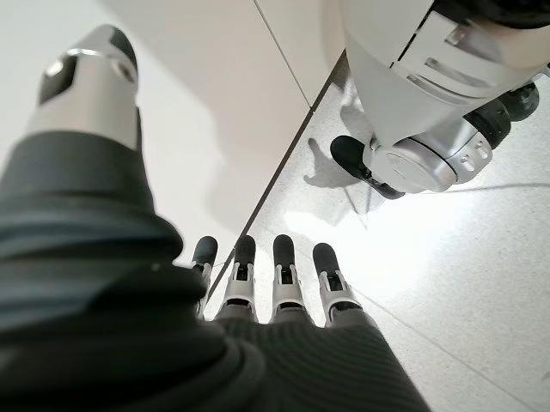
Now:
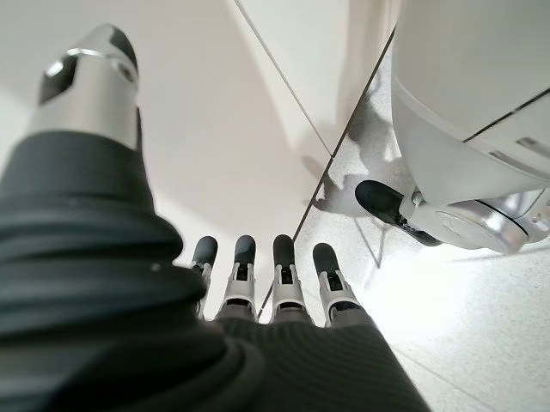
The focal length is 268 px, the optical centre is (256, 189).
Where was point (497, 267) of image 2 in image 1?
[445, 219]
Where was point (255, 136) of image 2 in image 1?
[230, 74]
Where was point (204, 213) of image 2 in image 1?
[176, 145]
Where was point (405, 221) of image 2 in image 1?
[370, 173]
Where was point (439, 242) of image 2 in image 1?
[400, 194]
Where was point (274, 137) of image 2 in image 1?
[250, 78]
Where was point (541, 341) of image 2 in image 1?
[474, 284]
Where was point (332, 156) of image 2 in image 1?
[311, 109]
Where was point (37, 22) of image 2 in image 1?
out of view
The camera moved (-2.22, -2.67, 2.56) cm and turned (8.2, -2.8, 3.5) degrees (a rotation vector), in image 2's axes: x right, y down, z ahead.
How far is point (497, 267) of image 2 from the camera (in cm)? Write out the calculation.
Match in image 1: (445, 219)
Lens distortion: too large to triangulate
Estimated depth ≈ 52.9 cm
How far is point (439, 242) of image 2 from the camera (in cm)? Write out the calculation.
Match in image 1: (400, 194)
Lens distortion: too large to triangulate
Estimated depth ≈ 53.9 cm
